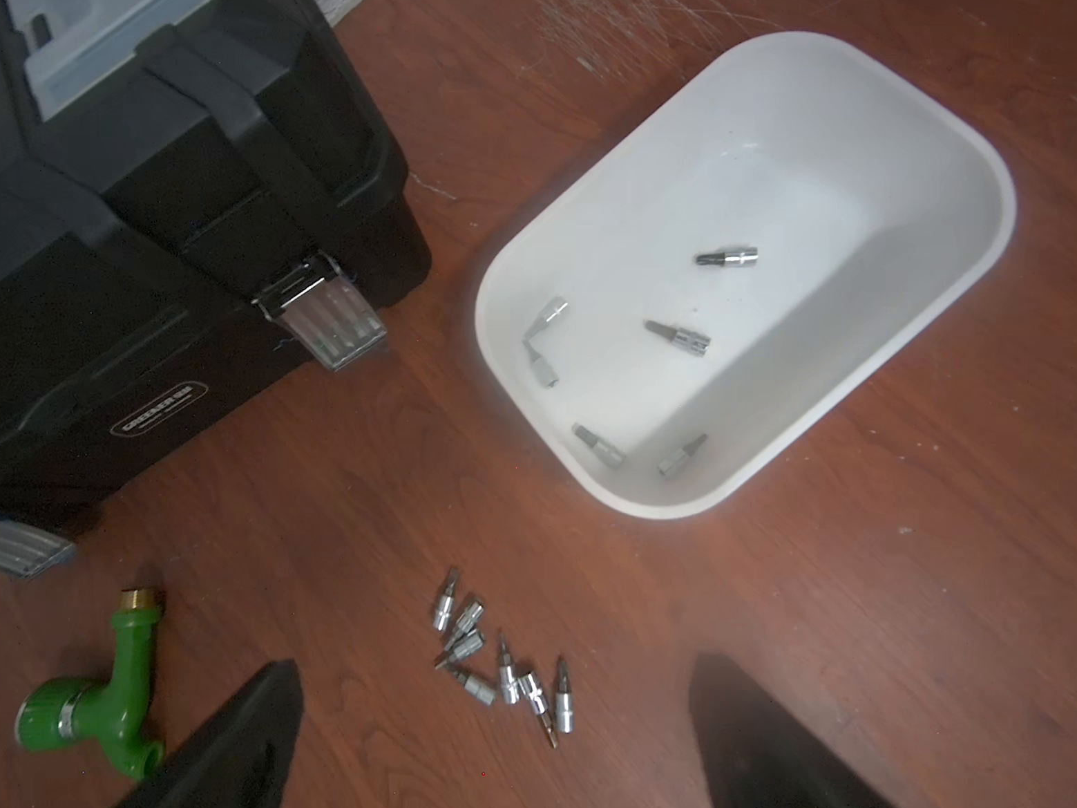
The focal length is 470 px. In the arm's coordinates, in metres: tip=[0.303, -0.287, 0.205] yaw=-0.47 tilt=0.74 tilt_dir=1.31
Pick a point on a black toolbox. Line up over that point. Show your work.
Black toolbox: pixel (70, 254)
Where the gripper would land: (564, 583)
Error right in the picture ≈ -0.182 m
Error up in the picture ≈ 0.130 m
Picture right, in the arm's axes = (cos(yaw), sin(yaw)) = (cos(-0.47), sin(-0.47)) = (0.892, -0.453)
Picture up, in the arm's axes = (-sin(yaw), cos(yaw)) = (0.453, 0.892)
Move = error right × picture right + error up × picture up = -0.182 × (0.892, -0.453) + 0.130 × (0.453, 0.892) = (-0.103, 0.198) m
New position = tip + move = (0.303, -0.287) + (-0.103, 0.198) = (0.200, -0.089) m
Distance to move = √((-0.103)² + 0.198²) = 0.223 m
Lined up already (within 0.02 m)? 0.223 ≥ 0.02, so no
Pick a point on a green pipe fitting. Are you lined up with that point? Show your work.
Green pipe fitting: pixel (70, 712)
Where the gripper would land: (564, 583)
Error right in the picture ≈ -0.311 m
Error up in the picture ≈ -0.073 m
Picture right, in the arm's axes = (cos(yaw), sin(yaw)) = (cos(-0.47), sin(-0.47)) = (0.892, -0.453)
Picture up, in the arm's axes = (-sin(yaw), cos(yaw)) = (0.453, 0.892)
Move = error right × picture right + error up × picture up = -0.311 × (0.892, -0.453) + (-0.073) × (0.453, 0.892) = (-0.310, 0.076) m
New position = tip + move = (0.303, -0.287) + (-0.310, 0.076) = (-0.007, -0.211) m
Distance to move = √((-0.310)² + 0.076²) = 0.319 m
Lined up (within 0.02 m)? 0.319 ≥ 0.02, so no
